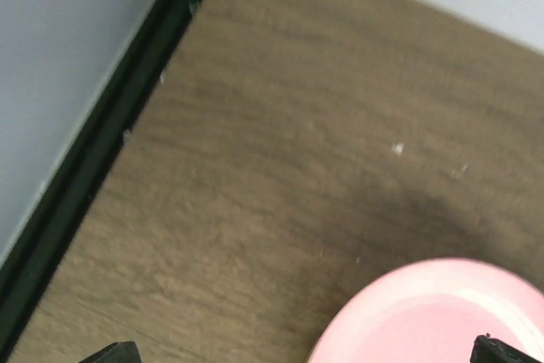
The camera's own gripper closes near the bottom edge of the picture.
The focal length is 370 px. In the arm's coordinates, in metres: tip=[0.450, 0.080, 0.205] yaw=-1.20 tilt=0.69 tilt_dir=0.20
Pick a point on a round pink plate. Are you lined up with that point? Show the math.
Round pink plate: at (450, 357)
Where the gripper would land if it went straight down: (272, 335)
Error right in the image ≈ 0.120 m
Error up in the image ≈ -0.015 m
Image right, in the arm's axes = (cos(yaw), sin(yaw)) = (cos(-1.20), sin(-1.20)) = (0.362, -0.932)
Image up, in the arm's axes = (-sin(yaw), cos(yaw)) = (0.932, 0.362)
Move = error right × image right + error up × image up = 0.120 × (0.362, -0.932) + (-0.015) × (0.932, 0.362) = (0.029, -0.117) m
Target = tip + move = (0.450, 0.080) + (0.029, -0.117) = (0.479, -0.037) m
Distance to move = √(0.029² + (-0.117)²) = 0.121 m
Lined up (within 0.02 m)? 0.121 ≥ 0.02, so no
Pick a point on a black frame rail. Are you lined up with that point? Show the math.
Black frame rail: at (83, 179)
Where the gripper would land if it went straight down: (272, 335)
Error right in the image ≈ -0.161 m
Error up in the image ≈ 0.128 m
Image right, in the arm's axes = (cos(yaw), sin(yaw)) = (cos(-1.20), sin(-1.20)) = (0.362, -0.932)
Image up, in the arm's axes = (-sin(yaw), cos(yaw)) = (0.932, 0.362)
Move = error right × image right + error up × image up = -0.161 × (0.362, -0.932) + 0.128 × (0.932, 0.362) = (0.061, 0.196) m
Target = tip + move = (0.450, 0.080) + (0.061, 0.196) = (0.511, 0.276) m
Distance to move = √(0.061² + 0.196²) = 0.205 m
Lined up (within 0.02 m)? 0.205 ≥ 0.02, so no
